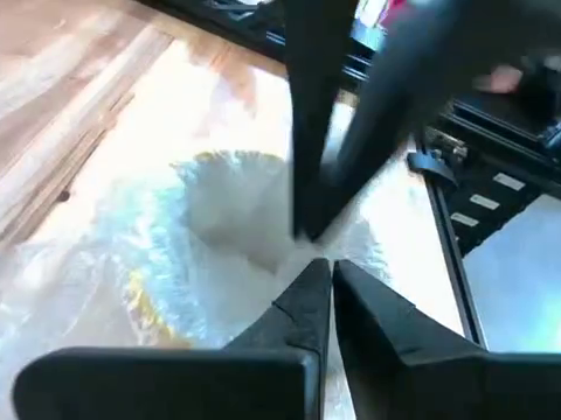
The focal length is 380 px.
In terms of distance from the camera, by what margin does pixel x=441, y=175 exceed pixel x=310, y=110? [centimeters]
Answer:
30.8cm
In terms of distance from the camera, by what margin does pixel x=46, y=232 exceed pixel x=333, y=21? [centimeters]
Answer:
12.7cm
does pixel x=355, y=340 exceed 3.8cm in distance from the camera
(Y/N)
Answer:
Y
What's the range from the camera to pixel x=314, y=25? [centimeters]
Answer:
8.1cm
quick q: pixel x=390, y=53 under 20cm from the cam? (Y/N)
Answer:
Y
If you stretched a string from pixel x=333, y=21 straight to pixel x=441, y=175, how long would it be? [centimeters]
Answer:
36.1cm
